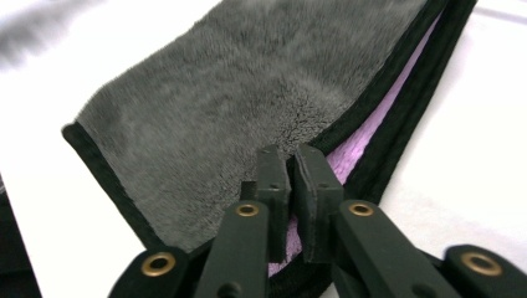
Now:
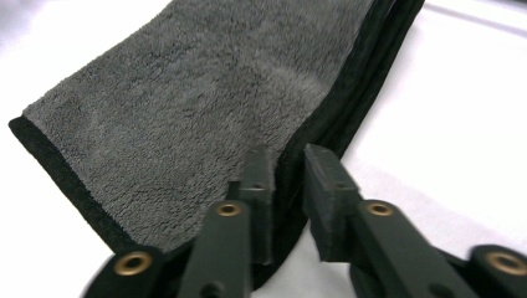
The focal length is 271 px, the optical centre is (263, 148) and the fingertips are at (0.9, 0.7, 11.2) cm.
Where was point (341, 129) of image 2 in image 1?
[393, 140]
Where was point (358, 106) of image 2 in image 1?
[408, 116]
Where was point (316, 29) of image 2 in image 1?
[349, 42]
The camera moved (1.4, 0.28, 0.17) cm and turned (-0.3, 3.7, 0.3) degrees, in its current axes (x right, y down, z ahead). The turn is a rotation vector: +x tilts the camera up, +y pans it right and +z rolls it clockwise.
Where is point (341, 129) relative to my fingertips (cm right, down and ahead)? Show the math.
Match in image 1: (393, 140)
Lens distortion: small
Corrected for the turn = (393, 140) rotated by (0.3, -3.7, -0.3) degrees = (372, 138)
Parallax in x = 372 - 341 = 31 px
Pixels from centre = 372 - 263 = 109 px
Depth = (focal length × move right - pixels from centre × move ahead) / parallax = (271 × 1.4 - 109 × 0.17) / 31 = (379.4 - 18.53) / 31 = 360.87 / 31 = 11.6 cm
Right of the camera = (x - centre x) × depth / focal length = (341 - 263) × 11.6 / 271 = 3.3 cm
Down from the camera = (y - centre y) × depth / focal length = (129 - 148) × 11.6 / 271 = -0.8 cm
Offset = (right, down, depth) - fingertips = (3.3, -0.8, 11.6) - (0.9, 0.7, 11.2) = (2.4, -1.5, 0.4) cm
Would closing now pinch that exact spot? maybe
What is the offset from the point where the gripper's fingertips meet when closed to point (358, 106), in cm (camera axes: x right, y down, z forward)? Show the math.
Match in image 1: (408, 116)
Lens distortion: small
Corrected for the turn = (408, 116) rotated by (0.3, -3.7, -0.3) degrees = (386, 115)
Parallax in x = 386 - 358 = 28 px
Pixels from centre = 386 - 263 = 123 px
Depth = (focal length × move right - pixels from centre × move ahead) / parallax = (271 × 1.4 - 123 × 0.17) / 28 = (379.4 - 20.91) / 28 = 358.49 / 28 = 12.8 cm
Right of the camera = (x - centre x) × depth / focal length = (358 - 263) × 12.8 / 271 = 4.5 cm
Down from the camera = (y - centre y) × depth / focal length = (106 - 148) × 12.8 / 271 = -2.0 cm
Offset = (right, down, depth) - fingertips = (4.5, -2.0, 12.8) - (0.9, 0.7, 11.2) = (3.6, -2.7, 1.6) cm
Would closing now pinch that exact spot? no
